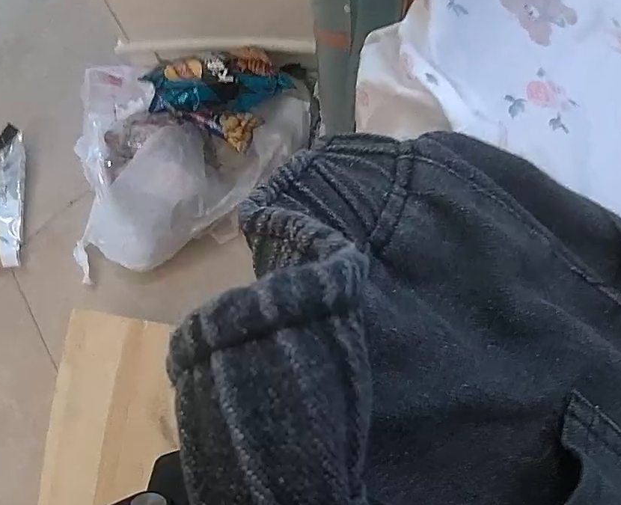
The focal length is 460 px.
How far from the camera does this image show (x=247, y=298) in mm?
69

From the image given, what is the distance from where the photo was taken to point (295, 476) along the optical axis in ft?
0.200

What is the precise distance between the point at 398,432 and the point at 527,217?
9.8 centimetres

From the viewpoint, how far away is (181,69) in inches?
21.46

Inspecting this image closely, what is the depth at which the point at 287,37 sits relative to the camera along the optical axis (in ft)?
1.949

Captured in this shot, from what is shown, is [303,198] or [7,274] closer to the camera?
[303,198]

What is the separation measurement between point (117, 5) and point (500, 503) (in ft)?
2.267

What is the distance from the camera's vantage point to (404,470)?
0.137m

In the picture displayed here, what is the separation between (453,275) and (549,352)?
4.8 cm

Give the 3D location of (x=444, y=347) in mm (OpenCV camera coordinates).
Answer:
(46, 31, 150)

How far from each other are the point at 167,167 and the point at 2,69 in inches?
24.53

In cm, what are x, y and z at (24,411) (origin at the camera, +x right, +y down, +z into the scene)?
(-44.3, 24.2, 58.8)

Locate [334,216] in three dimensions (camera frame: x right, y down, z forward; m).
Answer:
(0.008, -0.012, 0.151)

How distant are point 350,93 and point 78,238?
20.07 inches

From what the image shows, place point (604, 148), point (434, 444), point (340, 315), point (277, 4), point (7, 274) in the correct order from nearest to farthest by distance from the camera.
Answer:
point (340, 315)
point (434, 444)
point (604, 148)
point (277, 4)
point (7, 274)

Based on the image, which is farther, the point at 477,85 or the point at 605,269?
the point at 477,85

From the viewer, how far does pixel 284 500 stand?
0.060m

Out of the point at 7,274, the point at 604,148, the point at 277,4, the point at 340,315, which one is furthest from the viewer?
the point at 7,274

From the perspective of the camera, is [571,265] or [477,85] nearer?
[571,265]

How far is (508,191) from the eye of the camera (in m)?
0.173

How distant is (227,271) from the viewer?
0.643m

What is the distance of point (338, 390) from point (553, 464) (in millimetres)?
124

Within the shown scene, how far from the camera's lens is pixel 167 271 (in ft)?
2.112
